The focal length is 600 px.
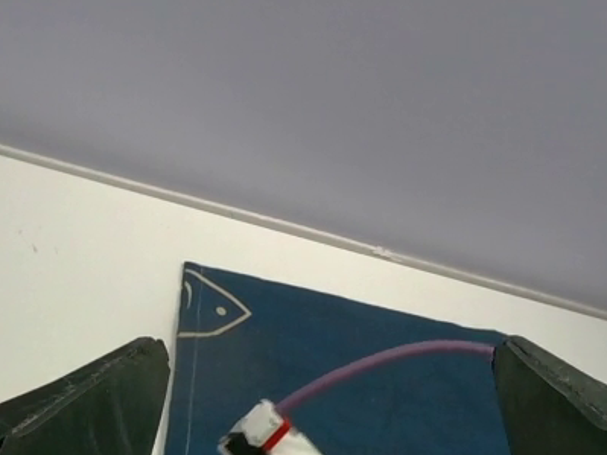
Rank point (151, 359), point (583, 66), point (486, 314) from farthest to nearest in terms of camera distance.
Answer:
1. point (486, 314)
2. point (583, 66)
3. point (151, 359)

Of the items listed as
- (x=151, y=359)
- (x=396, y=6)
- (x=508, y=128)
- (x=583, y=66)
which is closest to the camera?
(x=151, y=359)

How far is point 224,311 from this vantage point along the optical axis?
62.2 cm

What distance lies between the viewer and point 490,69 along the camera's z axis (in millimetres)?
701

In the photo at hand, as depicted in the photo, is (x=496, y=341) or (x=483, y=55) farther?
(x=496, y=341)

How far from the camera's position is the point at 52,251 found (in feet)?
1.992

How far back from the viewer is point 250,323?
624mm

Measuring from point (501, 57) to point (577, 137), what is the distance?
0.164 metres

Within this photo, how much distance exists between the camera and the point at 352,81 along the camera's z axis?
70.3 centimetres

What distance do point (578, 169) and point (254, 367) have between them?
519 millimetres

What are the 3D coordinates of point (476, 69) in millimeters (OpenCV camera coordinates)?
(204, -185, 700)

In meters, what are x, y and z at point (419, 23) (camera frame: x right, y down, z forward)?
(0.128, -0.223, 0.666)

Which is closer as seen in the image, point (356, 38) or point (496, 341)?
point (356, 38)

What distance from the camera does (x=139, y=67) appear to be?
2.236 ft

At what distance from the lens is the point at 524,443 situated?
4.77 inches

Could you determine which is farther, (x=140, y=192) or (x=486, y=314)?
(x=486, y=314)

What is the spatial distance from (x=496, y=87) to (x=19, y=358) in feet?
1.910

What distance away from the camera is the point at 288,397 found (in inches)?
22.07

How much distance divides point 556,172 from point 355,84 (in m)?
0.309

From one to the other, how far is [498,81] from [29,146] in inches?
21.97

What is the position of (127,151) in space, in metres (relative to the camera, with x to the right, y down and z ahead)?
(-0.210, -0.089, 0.744)

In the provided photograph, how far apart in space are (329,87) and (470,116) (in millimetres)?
180

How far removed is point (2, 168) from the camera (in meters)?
0.679
